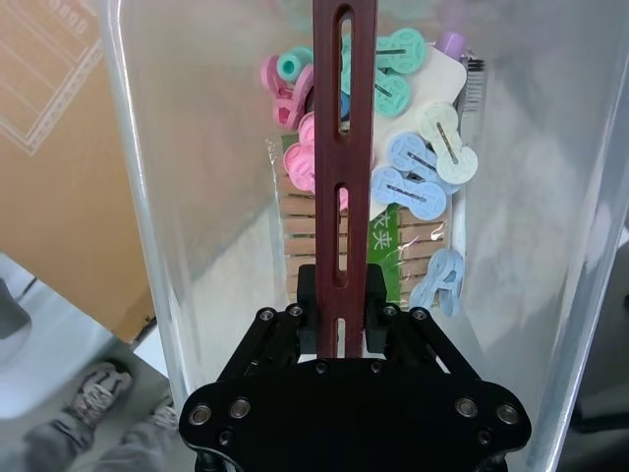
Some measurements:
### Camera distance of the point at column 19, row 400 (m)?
Depth: 0.803 metres.

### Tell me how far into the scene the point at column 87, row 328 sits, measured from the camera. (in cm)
Depth: 78.7 centimetres.

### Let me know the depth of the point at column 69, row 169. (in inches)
Roughly 17.0 inches.

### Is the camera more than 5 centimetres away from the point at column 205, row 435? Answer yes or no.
Yes.

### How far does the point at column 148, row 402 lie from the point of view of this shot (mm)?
Close to 1164 millimetres.

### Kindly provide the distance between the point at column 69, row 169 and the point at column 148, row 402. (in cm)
96.0 centimetres or so.

